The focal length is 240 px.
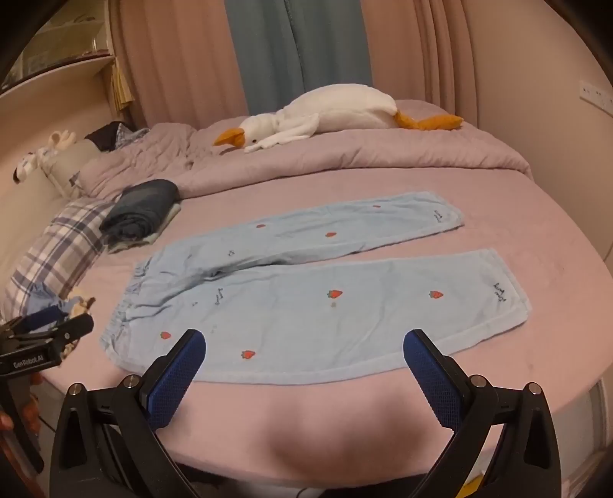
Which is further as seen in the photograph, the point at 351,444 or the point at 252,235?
the point at 252,235

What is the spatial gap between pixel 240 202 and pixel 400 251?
43.2 cm

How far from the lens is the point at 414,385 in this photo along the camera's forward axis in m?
0.24

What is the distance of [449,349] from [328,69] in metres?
1.35

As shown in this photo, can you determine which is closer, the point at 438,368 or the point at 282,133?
the point at 438,368

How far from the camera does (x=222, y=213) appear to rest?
0.60 m

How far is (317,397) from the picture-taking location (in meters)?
0.25

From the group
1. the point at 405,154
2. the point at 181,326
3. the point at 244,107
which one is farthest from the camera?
the point at 244,107

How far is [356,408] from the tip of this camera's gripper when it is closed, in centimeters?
18.4

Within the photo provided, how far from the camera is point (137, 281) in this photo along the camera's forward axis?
45.4cm

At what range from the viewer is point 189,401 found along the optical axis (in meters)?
0.26

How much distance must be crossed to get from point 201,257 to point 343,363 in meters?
0.36

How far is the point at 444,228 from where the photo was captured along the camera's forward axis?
1.392 ft

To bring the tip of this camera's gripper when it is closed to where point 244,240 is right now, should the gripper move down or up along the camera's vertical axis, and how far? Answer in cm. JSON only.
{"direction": "up", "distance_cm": 7.8}

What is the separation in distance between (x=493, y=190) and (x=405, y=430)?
2.159 feet

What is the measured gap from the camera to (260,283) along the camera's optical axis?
400 mm

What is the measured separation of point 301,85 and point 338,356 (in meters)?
1.32

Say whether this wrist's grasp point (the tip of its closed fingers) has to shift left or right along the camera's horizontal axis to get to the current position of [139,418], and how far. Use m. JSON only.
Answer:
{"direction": "left", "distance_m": 0.051}

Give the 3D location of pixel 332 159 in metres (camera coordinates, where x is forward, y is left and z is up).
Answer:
(0.614, -0.078, 0.281)

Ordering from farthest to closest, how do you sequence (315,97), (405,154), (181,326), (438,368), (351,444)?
(315,97) > (405,154) > (181,326) > (351,444) > (438,368)

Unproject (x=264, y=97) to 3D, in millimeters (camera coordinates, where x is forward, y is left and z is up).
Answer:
(1104, 223, 922)

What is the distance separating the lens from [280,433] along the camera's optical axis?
225mm

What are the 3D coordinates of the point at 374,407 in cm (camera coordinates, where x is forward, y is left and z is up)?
(23.2, -8.3, -17.3)

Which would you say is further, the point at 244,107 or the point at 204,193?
the point at 244,107

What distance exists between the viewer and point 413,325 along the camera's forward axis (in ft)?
0.97

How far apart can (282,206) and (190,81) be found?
3.909ft

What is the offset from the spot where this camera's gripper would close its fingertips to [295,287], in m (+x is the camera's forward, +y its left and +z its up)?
(0.252, 0.015, -0.008)
